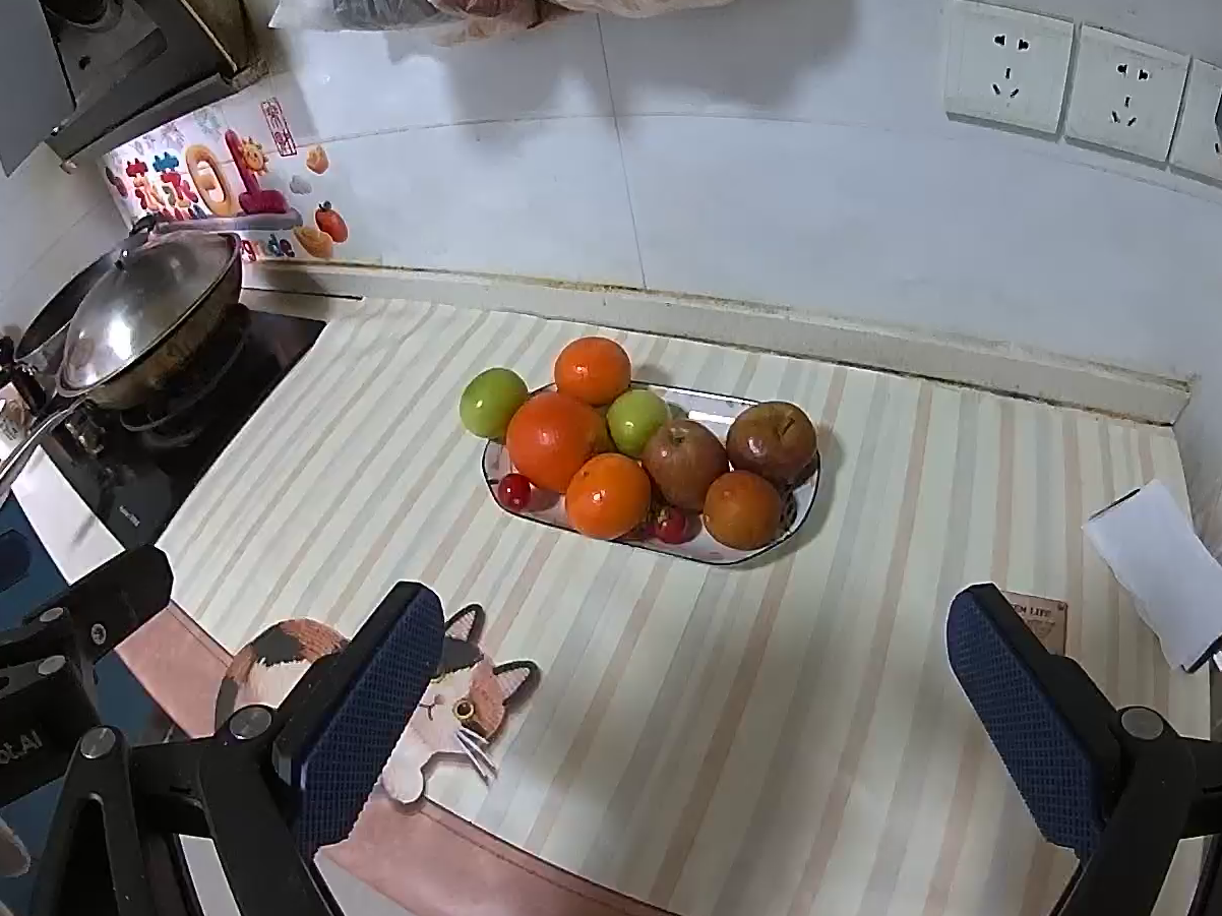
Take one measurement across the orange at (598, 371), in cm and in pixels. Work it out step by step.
Real size ≈ 6.4 cm
Edges: (554, 371), (630, 371)
Size in the image = 630 - 554 = 76 px
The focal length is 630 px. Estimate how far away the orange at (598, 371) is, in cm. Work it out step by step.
Distance from the camera = focal length * real size / size in the image = 630 * 6.4 / 76 = 53.1 cm
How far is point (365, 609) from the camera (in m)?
0.45
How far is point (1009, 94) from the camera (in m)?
0.36
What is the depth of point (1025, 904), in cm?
25.2
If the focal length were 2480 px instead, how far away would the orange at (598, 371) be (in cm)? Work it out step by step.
Distance from the camera = focal length * real size / size in the image = 2480 * 6.4 / 76 = 208.8 cm
